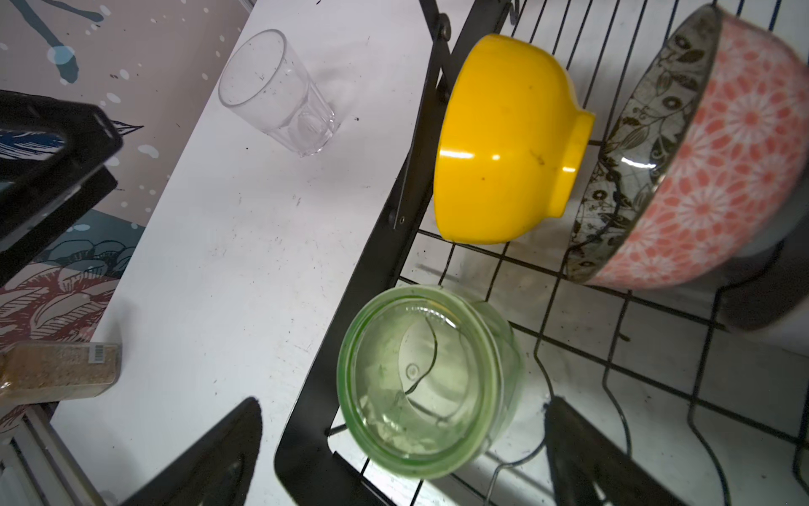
Lining up the fingers on the pink-patterned bowl located at (x=703, y=153) means moving them 3.7 inches right and 2.9 inches up.
The Euclidean distance from the gripper fingertips to the rack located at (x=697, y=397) is 6.7 inches.
Relative to where the gripper currently aims, the yellow bowl located at (x=518, y=127) lies 2.0 inches right and 3.0 inches up.
